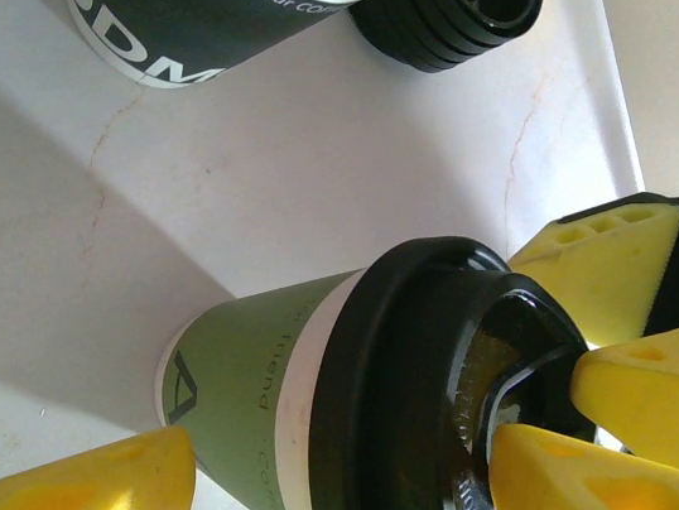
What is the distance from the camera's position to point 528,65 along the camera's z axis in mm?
395

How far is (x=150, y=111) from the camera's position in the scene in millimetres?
187

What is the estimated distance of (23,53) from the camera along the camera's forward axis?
160mm

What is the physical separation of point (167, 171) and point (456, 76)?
0.215m

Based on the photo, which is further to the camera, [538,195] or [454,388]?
[538,195]

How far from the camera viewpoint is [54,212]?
162 mm

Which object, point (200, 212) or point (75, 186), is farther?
point (200, 212)

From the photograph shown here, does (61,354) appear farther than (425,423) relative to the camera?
Yes

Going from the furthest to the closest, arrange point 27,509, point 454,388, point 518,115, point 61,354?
point 518,115, point 61,354, point 454,388, point 27,509

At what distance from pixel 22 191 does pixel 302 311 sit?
0.108 m

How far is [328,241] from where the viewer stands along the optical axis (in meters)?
0.240

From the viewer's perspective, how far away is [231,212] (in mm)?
206

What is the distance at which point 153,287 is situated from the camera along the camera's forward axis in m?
0.181

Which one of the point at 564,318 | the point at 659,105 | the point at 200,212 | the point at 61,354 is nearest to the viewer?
the point at 564,318

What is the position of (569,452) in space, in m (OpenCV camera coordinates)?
(0.036, 0.031, 0.077)

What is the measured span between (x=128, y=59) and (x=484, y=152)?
9.49 inches

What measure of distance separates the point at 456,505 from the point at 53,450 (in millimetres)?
132

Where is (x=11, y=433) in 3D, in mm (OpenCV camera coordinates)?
(-100, 54, 147)

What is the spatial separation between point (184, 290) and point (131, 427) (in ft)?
0.170

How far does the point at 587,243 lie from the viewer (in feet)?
0.543

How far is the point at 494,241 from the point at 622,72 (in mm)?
384

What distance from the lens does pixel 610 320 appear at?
0.581 ft

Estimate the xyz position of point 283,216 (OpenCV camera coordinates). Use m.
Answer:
(-0.025, -0.017, 0.223)
